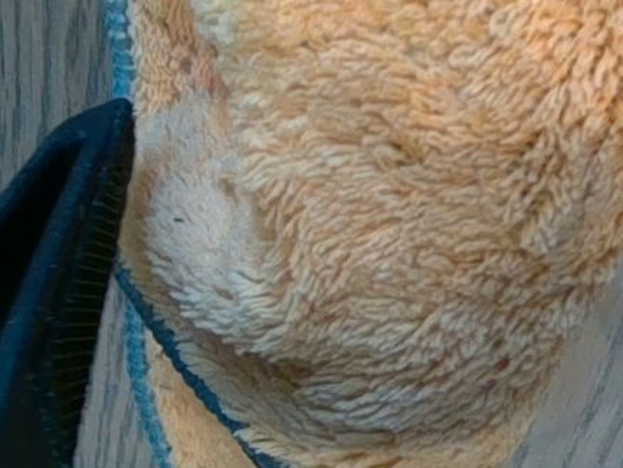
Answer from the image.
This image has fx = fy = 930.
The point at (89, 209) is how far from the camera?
4.1 inches

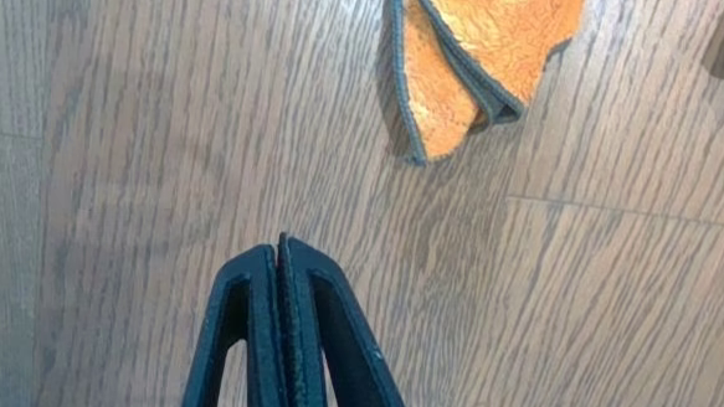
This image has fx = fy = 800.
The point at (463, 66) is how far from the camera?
15.2 inches

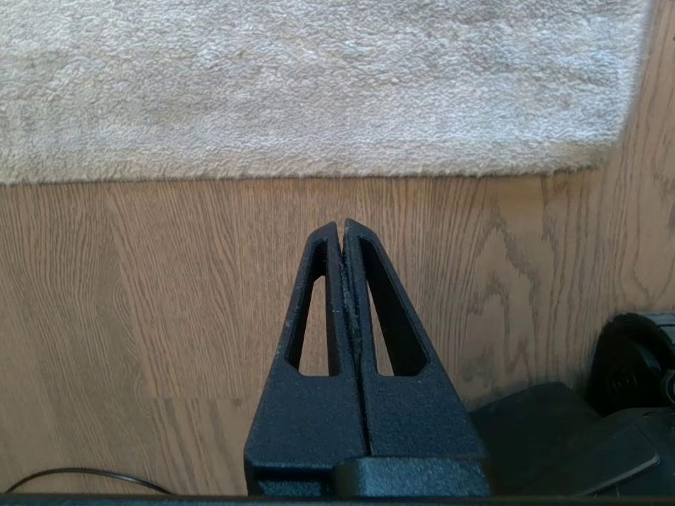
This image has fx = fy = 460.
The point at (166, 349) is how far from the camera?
20.6 inches

